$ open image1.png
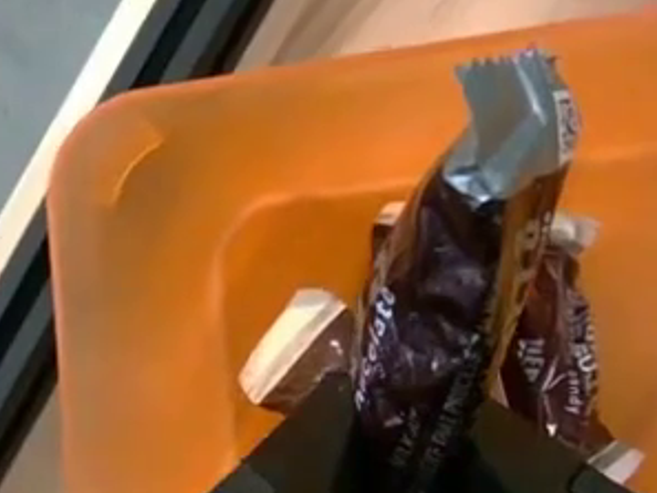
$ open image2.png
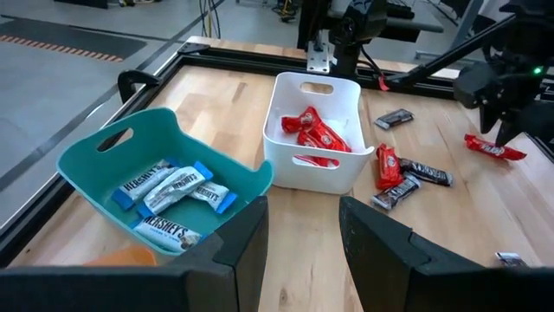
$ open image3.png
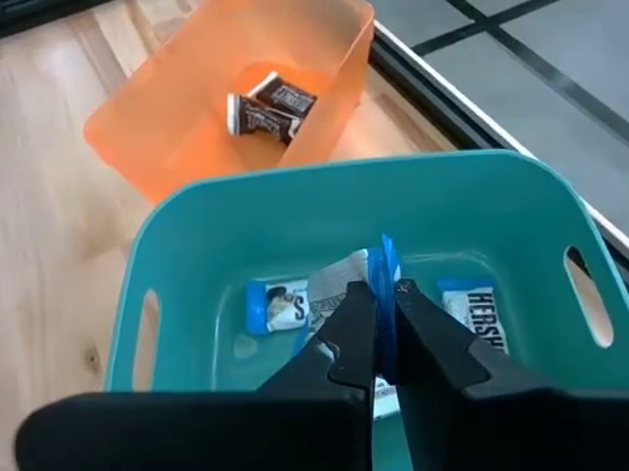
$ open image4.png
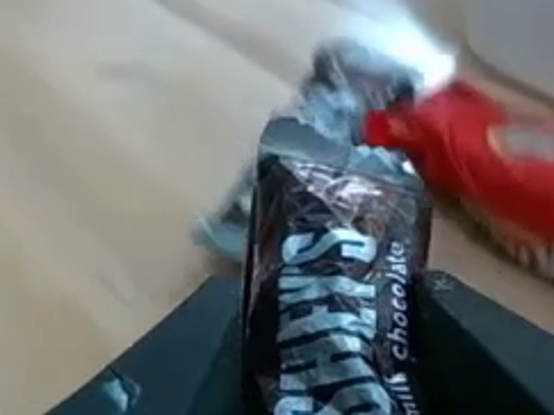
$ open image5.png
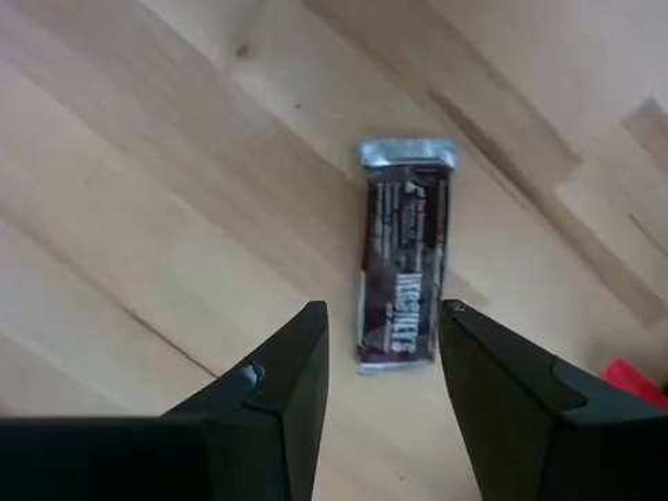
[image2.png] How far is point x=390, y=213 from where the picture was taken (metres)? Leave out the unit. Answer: 0.369
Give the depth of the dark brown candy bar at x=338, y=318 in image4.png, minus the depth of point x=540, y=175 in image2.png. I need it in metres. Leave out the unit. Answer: -0.366
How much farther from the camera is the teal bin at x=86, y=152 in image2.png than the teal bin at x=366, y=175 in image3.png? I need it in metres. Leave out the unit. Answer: 0.097
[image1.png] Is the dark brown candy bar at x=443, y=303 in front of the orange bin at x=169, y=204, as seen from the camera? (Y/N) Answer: Y
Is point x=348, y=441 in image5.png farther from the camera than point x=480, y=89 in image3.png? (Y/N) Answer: N
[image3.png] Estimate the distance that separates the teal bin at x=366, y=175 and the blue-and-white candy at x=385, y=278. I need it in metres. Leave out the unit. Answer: 0.119
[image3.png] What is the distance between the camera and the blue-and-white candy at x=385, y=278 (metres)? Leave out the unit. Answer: 0.101
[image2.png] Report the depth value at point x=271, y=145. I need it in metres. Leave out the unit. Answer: 0.332
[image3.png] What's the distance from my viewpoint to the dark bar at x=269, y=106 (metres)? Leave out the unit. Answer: 0.330
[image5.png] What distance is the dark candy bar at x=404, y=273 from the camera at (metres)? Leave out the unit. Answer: 0.154
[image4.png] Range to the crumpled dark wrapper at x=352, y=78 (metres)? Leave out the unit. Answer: 0.198
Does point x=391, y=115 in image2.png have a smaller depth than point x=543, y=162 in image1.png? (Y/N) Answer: N
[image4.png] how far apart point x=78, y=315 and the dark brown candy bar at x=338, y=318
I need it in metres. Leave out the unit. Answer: 0.075
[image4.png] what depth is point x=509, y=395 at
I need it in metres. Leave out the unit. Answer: 0.075
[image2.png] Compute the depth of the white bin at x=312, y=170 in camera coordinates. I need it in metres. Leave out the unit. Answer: 0.350
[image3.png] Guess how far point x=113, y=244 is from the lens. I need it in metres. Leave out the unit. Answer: 0.297
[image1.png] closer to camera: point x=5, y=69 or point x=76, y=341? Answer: point x=76, y=341
